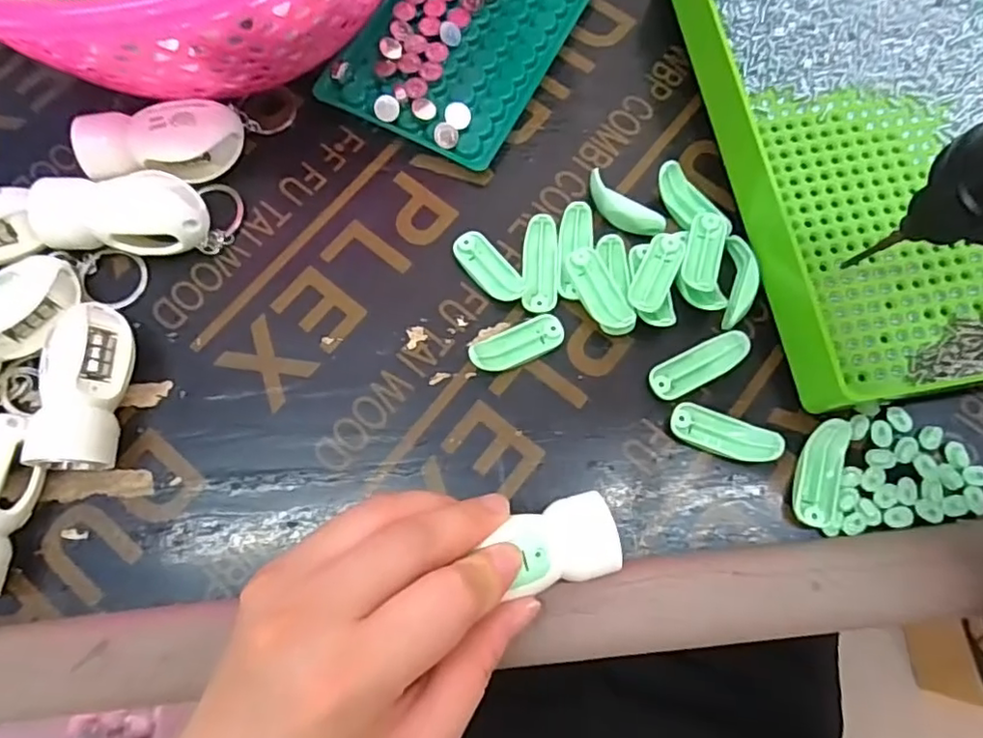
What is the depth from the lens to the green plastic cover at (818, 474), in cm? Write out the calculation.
Opposite edges: (830, 419), (809, 527)
True size parallel to the image plane ≈ 4.3 cm
Size in pixels = √((830 - 809)² + (527 - 419)²) = 110 px
Focal length ≈ 610 px
Distance = focal length · true size / size in pixels = 610 · 4.3 / 110 = 23.8 cm
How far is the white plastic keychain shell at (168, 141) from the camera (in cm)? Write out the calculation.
Opposite edges: (70, 140), (244, 140)
True size parallel to the image plane ≈ 7.8 cm
Size in pixels = 244 - 70 = 174 px
Distance = focal length · true size / size in pixels = 610 · 7.8 / 174 = 27.3 cm
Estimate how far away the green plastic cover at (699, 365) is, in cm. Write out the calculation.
Opposite edges: (650, 389), (750, 339)
True size parallel to the image plane ≈ 4.6 cm
Size in pixels = √((750 - 650)² + (389 - 339)²) = 112 px
Distance = focal length · true size / size in pixels = 610 · 4.6 / 112 = 25.1 cm
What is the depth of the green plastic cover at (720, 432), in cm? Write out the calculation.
Opposite edges: (670, 415), (782, 454)
True size parallel to the image plane ≈ 4.7 cm
Size in pixels = √((782 - 670)² + (454 - 415)²) = 119 px
Distance = focal length · true size / size in pixels = 610 · 4.7 / 119 = 24.1 cm
